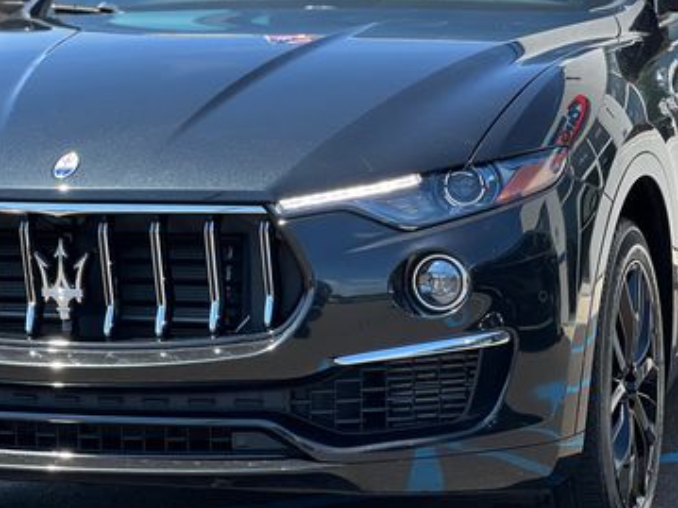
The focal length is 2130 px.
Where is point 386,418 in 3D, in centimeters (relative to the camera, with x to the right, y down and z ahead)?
(9, 32, 420)

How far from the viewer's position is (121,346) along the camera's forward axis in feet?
13.7

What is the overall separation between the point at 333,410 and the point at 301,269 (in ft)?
0.94

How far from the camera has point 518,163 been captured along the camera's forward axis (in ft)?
14.0

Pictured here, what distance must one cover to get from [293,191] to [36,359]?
61 centimetres

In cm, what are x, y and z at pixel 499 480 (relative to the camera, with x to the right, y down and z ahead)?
(32, 45, 427)

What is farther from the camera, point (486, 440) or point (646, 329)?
point (646, 329)

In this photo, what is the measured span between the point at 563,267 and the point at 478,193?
24 centimetres

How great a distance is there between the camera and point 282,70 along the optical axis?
4580mm

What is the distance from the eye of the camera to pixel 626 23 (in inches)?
205

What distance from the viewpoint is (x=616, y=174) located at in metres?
4.60

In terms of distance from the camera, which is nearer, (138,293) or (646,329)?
(138,293)

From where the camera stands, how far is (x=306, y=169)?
4.18 meters

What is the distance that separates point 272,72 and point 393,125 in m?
0.40

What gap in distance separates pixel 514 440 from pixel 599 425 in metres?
0.32

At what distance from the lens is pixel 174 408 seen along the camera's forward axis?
4.19 metres

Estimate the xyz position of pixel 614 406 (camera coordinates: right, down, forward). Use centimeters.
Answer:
(61, 34, 477)

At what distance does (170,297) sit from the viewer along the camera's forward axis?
4189 mm

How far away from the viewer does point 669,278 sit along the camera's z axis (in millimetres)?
5188

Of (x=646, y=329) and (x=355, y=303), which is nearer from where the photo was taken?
(x=355, y=303)

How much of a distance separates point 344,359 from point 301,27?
118 centimetres
